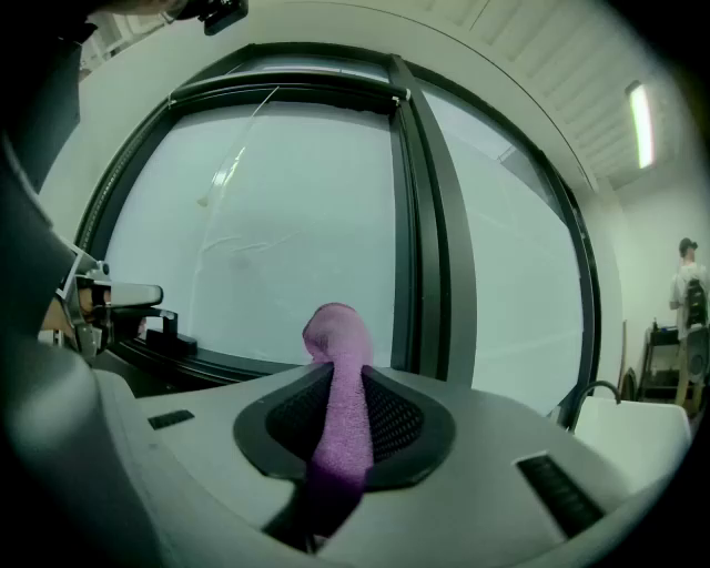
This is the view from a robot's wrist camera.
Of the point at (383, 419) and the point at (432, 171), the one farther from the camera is the point at (432, 171).
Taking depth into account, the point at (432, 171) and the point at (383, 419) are 35.4 cm apart.
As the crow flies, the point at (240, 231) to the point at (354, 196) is 23.8 cm.
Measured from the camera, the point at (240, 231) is 27.9 cm away.
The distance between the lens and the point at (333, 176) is 32.5 cm.
